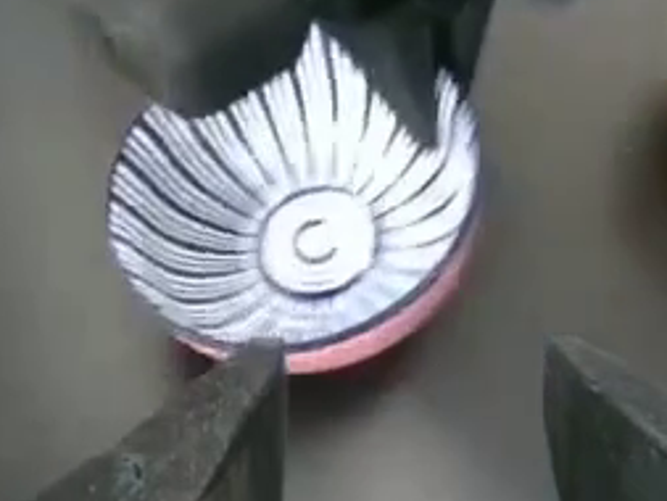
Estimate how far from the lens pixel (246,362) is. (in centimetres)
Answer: Looks like 9.6 centimetres.
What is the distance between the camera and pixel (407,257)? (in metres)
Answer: It's roughly 0.292 metres from the lens.
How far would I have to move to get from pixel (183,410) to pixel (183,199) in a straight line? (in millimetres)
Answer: 228 millimetres or so.
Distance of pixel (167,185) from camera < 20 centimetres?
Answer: No
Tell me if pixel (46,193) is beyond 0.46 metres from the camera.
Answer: No
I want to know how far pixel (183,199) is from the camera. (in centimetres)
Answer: Around 30.5 centimetres.
